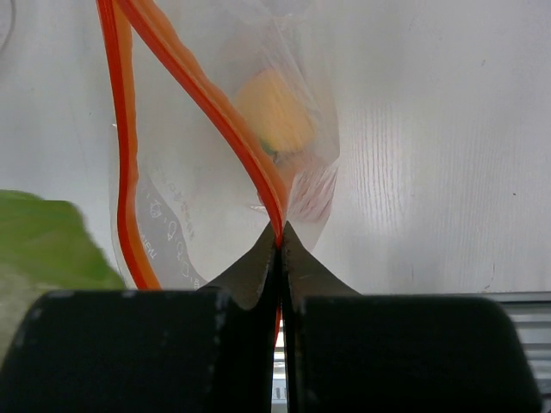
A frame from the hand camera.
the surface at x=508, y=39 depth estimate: 335 millimeters
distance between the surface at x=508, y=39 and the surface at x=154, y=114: 380 millimeters
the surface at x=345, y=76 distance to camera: 360 millimeters
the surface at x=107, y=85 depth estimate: 383 millimeters
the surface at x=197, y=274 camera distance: 425 millimeters
